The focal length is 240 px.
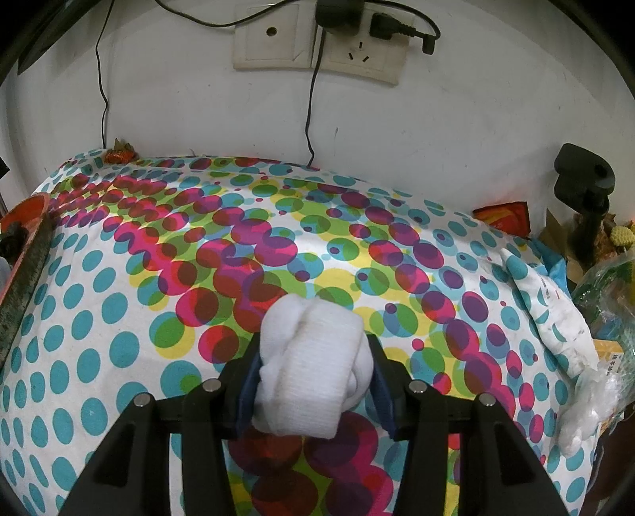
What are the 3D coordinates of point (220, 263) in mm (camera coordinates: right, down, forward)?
(-65, -7, 164)

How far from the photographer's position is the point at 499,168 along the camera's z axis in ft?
0.65

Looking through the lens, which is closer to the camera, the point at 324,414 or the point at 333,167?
the point at 324,414

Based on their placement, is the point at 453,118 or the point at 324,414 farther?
the point at 453,118

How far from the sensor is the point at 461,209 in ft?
0.83

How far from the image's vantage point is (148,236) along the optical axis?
0.569ft

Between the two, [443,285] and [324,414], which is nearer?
[324,414]

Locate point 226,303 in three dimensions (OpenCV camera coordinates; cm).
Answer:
(-5.4, 1.8, 14.5)

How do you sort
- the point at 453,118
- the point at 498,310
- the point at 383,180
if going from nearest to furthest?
the point at 498,310 < the point at 453,118 < the point at 383,180

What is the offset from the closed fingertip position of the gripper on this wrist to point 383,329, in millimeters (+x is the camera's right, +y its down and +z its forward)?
(42, -2, 14)

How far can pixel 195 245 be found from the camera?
17.2 cm

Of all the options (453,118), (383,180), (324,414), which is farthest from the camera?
(383,180)

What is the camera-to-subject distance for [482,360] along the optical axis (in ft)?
0.43

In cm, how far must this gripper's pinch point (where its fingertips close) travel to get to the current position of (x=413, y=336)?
6.4

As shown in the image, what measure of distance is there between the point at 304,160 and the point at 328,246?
0.14m

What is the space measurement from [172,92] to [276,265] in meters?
0.28

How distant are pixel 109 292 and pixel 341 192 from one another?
0.754ft

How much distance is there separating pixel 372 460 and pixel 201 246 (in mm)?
181

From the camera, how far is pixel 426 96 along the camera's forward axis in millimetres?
173

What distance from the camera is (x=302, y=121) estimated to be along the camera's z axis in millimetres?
226

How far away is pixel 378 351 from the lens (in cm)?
9.8

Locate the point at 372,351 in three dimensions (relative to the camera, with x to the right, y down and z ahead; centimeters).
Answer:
(2.5, 3.3, 9.8)

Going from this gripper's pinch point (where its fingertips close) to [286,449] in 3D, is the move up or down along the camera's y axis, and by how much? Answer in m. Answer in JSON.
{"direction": "down", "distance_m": 0.047}

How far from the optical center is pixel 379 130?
215 millimetres

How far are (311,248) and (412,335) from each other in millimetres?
95

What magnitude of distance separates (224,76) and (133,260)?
8.57 inches

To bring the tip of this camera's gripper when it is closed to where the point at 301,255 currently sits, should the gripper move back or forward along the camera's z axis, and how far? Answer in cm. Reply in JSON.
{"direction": "forward", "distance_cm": 4.7}
